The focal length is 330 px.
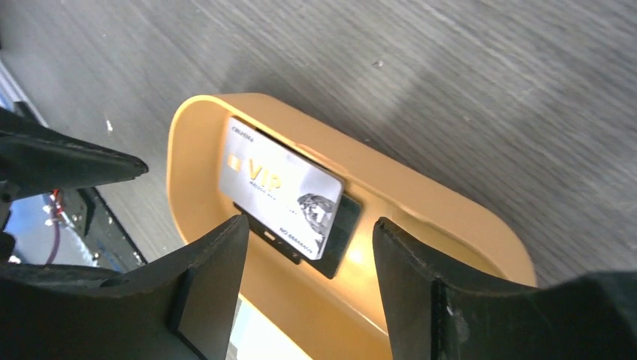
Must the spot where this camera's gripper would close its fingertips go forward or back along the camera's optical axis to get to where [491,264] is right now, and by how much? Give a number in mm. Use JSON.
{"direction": "back", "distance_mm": 50}

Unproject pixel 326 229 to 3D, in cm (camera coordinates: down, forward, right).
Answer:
(2.3, 16.4, 0.6)

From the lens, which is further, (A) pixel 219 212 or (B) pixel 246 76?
(A) pixel 219 212

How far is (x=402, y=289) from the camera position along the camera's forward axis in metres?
0.101

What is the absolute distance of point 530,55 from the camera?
112mm

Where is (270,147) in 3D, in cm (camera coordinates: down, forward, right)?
(-2.0, 17.3, -2.4)

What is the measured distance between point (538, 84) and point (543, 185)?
37 mm

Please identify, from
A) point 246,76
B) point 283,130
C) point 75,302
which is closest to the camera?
point 75,302

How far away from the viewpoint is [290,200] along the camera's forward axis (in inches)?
6.90

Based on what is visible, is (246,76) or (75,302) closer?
(75,302)

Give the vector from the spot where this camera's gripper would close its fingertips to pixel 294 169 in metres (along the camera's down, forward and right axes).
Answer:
(-0.026, 0.018, -0.007)

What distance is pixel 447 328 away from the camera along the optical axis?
0.221ft

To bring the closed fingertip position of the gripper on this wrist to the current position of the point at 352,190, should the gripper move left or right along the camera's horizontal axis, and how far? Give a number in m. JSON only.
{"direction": "right", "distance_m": 0.021}

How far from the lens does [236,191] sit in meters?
0.202

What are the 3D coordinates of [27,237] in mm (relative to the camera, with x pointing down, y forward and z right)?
(103, 619, -553)

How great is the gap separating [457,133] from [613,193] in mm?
55

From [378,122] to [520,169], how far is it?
0.201ft

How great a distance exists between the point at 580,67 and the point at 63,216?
570 millimetres

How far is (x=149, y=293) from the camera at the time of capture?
0.063 metres

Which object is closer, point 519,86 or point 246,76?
point 519,86

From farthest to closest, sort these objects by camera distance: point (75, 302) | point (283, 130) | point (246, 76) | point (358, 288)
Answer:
point (246, 76) > point (358, 288) > point (283, 130) > point (75, 302)

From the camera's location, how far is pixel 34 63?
37.9cm

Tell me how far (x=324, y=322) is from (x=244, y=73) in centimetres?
14.8

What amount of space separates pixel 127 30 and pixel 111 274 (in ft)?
0.645

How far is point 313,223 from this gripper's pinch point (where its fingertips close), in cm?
2.0

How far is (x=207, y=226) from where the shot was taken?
0.207m

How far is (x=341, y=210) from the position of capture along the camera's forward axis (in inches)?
6.40
